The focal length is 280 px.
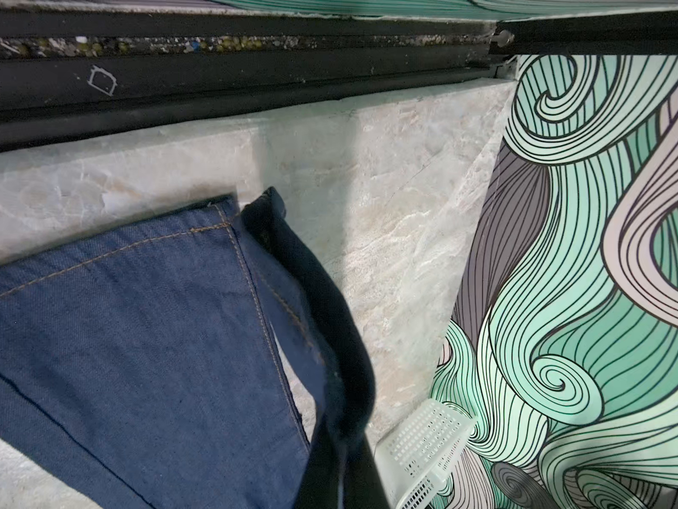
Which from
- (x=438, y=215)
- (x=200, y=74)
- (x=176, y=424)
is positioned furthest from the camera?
(x=438, y=215)

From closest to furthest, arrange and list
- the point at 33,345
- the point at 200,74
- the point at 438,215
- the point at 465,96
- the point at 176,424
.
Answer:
the point at 33,345
the point at 200,74
the point at 176,424
the point at 465,96
the point at 438,215

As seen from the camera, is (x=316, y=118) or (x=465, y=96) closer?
(x=316, y=118)

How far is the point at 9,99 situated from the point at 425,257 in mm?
384

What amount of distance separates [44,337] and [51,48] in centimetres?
14.5

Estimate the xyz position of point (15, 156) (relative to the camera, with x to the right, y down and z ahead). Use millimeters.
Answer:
(-147, -42, 129)

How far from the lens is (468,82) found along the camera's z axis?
1.010ft

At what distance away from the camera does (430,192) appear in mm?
331

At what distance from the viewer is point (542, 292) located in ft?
1.448

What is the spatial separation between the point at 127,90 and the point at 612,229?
501 mm

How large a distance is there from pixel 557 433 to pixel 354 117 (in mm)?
617

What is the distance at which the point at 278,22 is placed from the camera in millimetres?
211

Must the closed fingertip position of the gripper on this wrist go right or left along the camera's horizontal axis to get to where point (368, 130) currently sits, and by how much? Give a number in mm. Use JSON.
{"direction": "right", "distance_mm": 25}

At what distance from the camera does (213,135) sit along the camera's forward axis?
17.0 cm

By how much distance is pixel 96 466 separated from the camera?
19.4 cm

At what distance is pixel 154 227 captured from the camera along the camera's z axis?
168 mm

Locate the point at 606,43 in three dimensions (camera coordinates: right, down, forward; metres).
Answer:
(0.262, -0.194, 0.284)

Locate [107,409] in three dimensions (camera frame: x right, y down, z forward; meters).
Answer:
(-0.151, 0.094, 0.182)

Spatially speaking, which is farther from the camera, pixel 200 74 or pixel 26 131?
pixel 200 74

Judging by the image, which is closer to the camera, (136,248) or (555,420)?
(136,248)

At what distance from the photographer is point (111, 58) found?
166 mm

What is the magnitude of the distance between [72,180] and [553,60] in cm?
46.7

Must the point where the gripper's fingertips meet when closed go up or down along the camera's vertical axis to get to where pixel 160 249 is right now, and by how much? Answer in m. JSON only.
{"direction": "up", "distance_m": 0.055}

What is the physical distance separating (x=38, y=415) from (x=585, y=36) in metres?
0.532

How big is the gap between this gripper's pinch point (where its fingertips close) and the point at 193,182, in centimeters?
15.1

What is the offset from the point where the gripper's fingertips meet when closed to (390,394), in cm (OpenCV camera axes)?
(9.8, 19.7, 44.1)

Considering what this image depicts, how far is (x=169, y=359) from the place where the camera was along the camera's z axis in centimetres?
19.5
